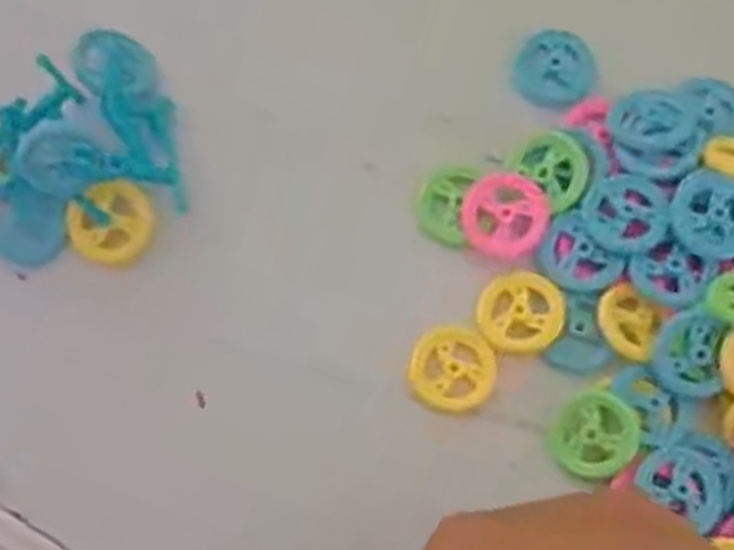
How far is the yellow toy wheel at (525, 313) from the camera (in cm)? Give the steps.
Edge pixels: (473, 313), (566, 313)
Physical span ≈ 3.2 cm
Apparent span = 566 − 473 = 93 px
Focal length ≈ 990 px
Distance = focal length × physical span ÷ apparent span = 990 × 3.2 ÷ 93 = 34.1 cm
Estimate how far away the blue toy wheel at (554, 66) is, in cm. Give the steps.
Edge pixels: (510, 71), (597, 71)
Physical span ≈ 3.2 cm
Apparent span = 597 − 510 = 87 px
Distance = focal length × physical span ÷ apparent span = 990 × 3.2 ÷ 87 = 36.4 cm
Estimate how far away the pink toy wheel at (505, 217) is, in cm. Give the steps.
Edge pixels: (504, 171), (504, 263)
Physical span ≈ 3.2 cm
Apparent span = 263 − 171 = 92 px
Distance = focal length × physical span ÷ apparent span = 990 × 3.2 ÷ 92 = 34.4 cm
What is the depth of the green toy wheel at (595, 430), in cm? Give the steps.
Edge pixels: (595, 388), (595, 484)
Physical span ≈ 3.2 cm
Apparent span = 484 − 388 = 96 px
Distance = focal length × physical span ÷ apparent span = 990 × 3.2 ÷ 96 = 33.0 cm
